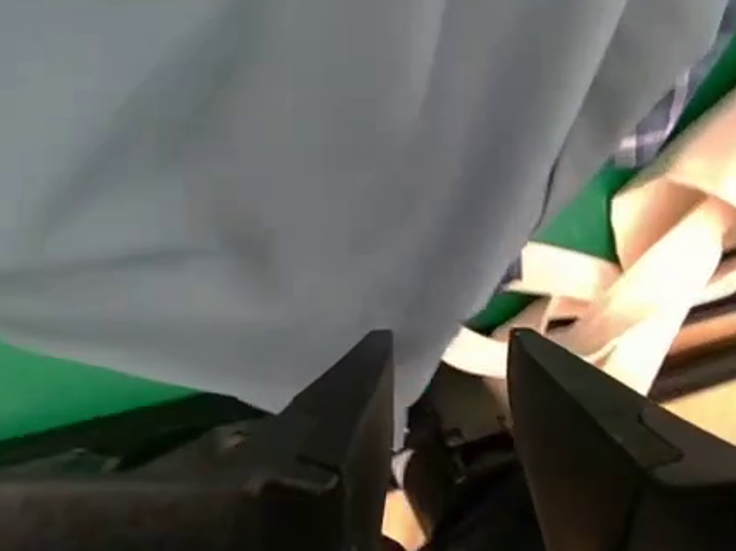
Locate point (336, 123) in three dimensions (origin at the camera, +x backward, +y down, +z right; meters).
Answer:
(-0.200, -0.055, -0.011)

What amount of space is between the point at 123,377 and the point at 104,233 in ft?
0.213

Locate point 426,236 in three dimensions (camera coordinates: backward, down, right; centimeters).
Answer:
(-22.3, -1.6, 2.4)

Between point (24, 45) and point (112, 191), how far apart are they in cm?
4.8

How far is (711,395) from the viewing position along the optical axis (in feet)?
1.139

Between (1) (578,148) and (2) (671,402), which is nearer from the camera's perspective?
(1) (578,148)

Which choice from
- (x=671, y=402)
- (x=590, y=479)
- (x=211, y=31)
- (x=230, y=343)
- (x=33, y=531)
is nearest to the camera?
(x=33, y=531)

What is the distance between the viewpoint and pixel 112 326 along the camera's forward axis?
0.207m

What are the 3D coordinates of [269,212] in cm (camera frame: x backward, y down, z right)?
(-20.7, -2.3, -3.6)

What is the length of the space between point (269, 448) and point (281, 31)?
158 mm

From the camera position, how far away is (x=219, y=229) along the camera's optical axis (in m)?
0.205

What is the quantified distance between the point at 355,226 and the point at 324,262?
19mm

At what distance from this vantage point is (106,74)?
0.549ft

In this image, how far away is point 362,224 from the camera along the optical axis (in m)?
0.220

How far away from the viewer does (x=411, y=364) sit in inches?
9.37

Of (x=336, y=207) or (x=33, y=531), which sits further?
(x=336, y=207)

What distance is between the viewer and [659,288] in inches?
9.89

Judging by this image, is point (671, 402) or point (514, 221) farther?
point (671, 402)

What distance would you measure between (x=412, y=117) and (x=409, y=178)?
0.023 metres

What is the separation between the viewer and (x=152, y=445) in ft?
0.727

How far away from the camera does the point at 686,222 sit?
9.74 inches

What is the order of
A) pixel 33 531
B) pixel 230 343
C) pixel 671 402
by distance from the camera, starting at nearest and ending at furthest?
pixel 33 531 < pixel 230 343 < pixel 671 402

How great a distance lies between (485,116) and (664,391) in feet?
0.689
